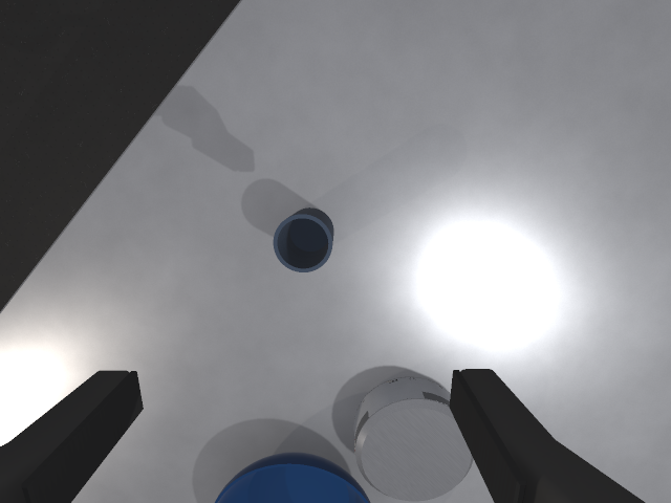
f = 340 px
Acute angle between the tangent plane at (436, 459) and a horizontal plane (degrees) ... 0
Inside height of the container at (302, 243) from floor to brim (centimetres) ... 4.5
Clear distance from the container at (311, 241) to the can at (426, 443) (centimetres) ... 11.2
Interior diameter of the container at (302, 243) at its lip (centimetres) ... 2.9
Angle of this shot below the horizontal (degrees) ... 78
